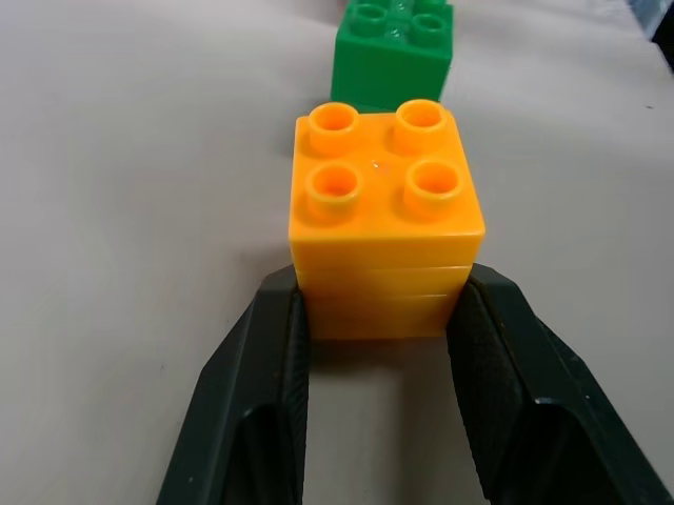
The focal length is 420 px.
The Euclidean distance from the surface at (427, 308) to the surface at (280, 75) measures 10.9 cm.
Between the surface at (317, 278) and the surface at (119, 269), the one more in the foreground is the surface at (317, 278).
Of the two, the surface at (427, 308) and the surface at (280, 75), the farther is the surface at (280, 75).
Looking through the camera, the surface at (156, 406) is about 8.0 cm away.
The depth at the surface at (232, 368) is 6.9 cm.
The actual distance between the surface at (232, 368) and the surface at (119, 269) is close to 4.8 cm.
The surface at (79, 440) is at a depth of 7.6 cm.
